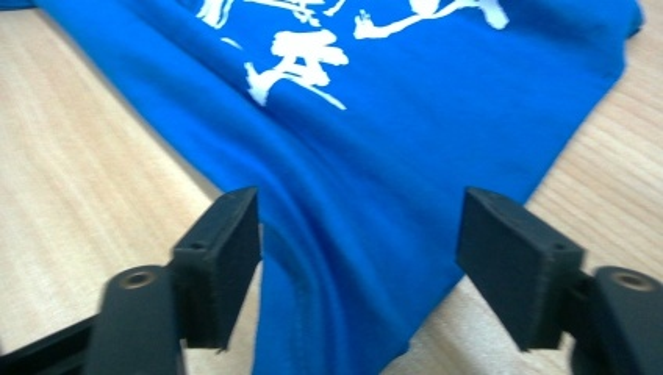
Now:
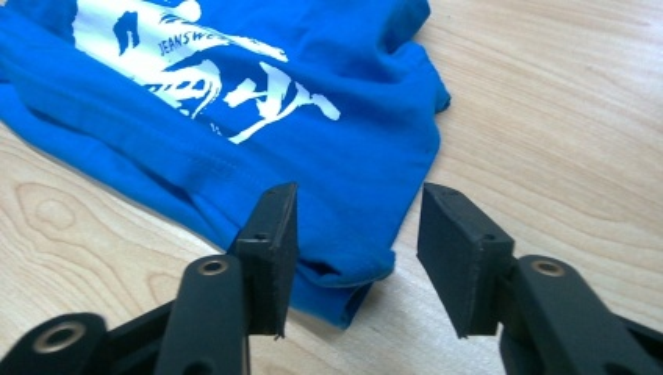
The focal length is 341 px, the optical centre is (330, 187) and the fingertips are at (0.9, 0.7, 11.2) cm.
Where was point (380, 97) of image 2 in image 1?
[567, 6]
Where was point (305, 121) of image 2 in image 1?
[461, 26]
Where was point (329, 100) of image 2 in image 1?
[499, 5]
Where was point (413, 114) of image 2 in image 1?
[601, 31]
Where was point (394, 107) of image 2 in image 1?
[581, 19]
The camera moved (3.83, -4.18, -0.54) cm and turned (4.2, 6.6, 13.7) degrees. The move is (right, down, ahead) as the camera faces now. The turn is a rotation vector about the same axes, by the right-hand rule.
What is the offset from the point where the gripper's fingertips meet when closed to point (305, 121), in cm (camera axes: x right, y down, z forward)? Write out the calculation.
Same point in image 1: (461, 26)
Lens distortion: small
Without the rotation = (461, 26) rotated by (-4.2, -6.6, -13.7) degrees = (379, 40)
Disparity in y = 40 - 121 = -81 px
Pixels from centre = 40 - 187 = -147 px
Depth = (focal length * move down - pixels from centre * move ahead) / disparity = (341 * (-4.18) - (-147) * (-0.54)) / (-81) = (-1425.38 - 79.38) / (-81) = -1504.76 / (-81) = 18.6 cm
Right of the camera = (x - centre x) * depth / focal length = (305 - 330) * 18.6 / 341 = -1.4 cm
Down from the camera = (y - centre y) * depth / focal length = (121 - 187) * 18.6 / 341 = -3.6 cm
From the fingertips = (right, down, depth) - fingertips = (-1.4, -3.6, 18.6) - (0.9, 0.7, 11.2) = (-2.3, -4.3, 7.4) cm
Between the fingers? no
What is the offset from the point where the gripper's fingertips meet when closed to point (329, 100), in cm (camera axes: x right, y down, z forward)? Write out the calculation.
Same point in image 1: (499, 5)
Lens distortion: small
Without the rotation = (499, 5) rotated by (-4.2, -6.6, -13.7) degrees = (407, 15)
Disparity in y = 15 - 100 = -85 px
Pixels from centre = 15 - 187 = -172 px
Depth = (focal length * move down - pixels from centre * move ahead) / disparity = (341 * (-4.18) - (-172) * (-0.54)) / (-85) = (-1425.38 - 92.88) / (-85) = -1518.26 / (-85) = 17.9 cm
Right of the camera = (x - centre x) * depth / focal length = (329 - 330) * 17.9 / 341 = -0.1 cm
Down from the camera = (y - centre y) * depth / focal length = (100 - 187) * 17.9 / 341 = -4.6 cm
From the fingertips = (right, down, depth) - fingertips = (-0.1, -4.6, 17.9) - (0.9, 0.7, 11.2) = (-1.0, -5.3, 6.7) cm
Between the fingers? no
